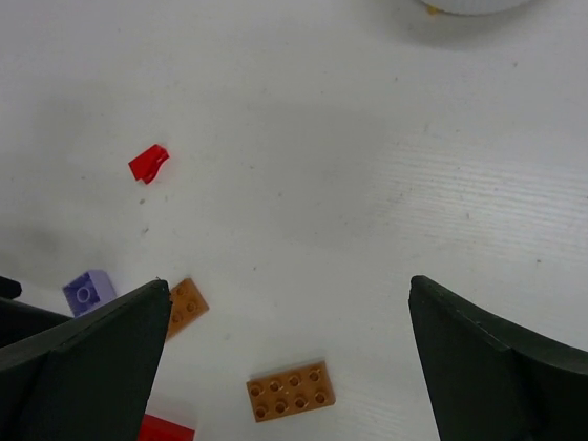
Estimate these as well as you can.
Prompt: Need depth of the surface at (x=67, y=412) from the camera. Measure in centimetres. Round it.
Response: Around 8 cm

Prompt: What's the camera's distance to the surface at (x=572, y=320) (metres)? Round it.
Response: Around 0.27 m

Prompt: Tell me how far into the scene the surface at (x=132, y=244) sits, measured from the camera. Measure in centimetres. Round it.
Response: Around 37 cm

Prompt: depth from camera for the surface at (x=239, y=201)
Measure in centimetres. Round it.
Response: Around 35 cm

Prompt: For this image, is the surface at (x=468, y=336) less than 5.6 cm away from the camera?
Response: No

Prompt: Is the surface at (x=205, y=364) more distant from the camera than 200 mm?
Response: Yes

